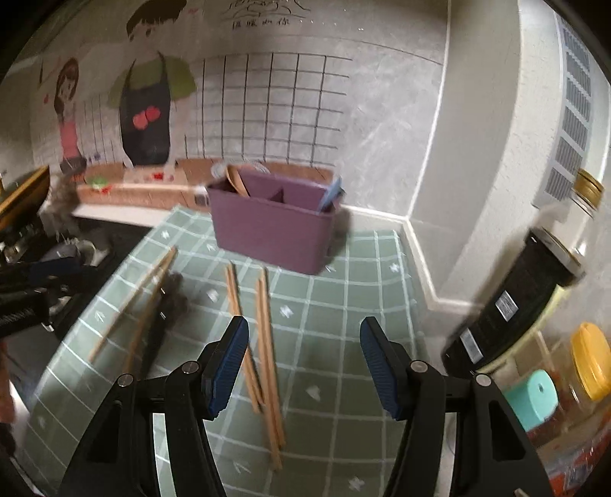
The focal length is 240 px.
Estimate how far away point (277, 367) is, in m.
0.226
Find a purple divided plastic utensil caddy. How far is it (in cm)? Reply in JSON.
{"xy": [277, 225], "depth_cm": 29.9}
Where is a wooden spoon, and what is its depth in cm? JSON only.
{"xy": [234, 178], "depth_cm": 34.4}
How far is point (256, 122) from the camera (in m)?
0.332
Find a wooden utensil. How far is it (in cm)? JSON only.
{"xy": [172, 250], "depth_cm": 34.5}
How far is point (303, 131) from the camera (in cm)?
33.3
